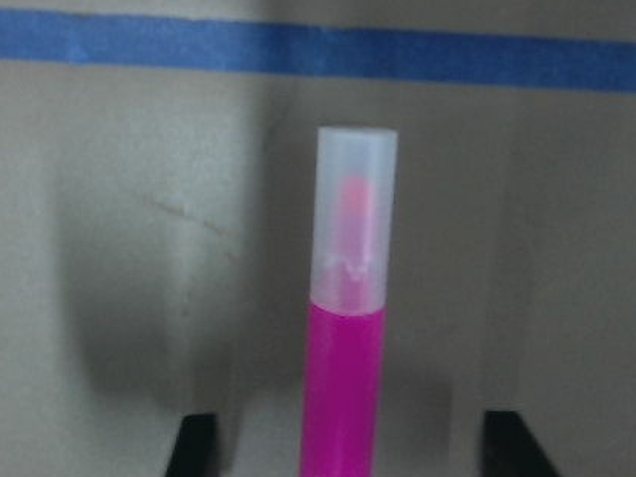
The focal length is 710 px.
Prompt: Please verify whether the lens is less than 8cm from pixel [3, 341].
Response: no

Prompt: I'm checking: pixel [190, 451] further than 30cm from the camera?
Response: no

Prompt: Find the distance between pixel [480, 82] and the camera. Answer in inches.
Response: 5.7

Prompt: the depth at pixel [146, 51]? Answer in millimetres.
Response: 138

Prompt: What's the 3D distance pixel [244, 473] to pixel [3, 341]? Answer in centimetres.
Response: 6.0

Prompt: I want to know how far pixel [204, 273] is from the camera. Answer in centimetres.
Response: 15.0

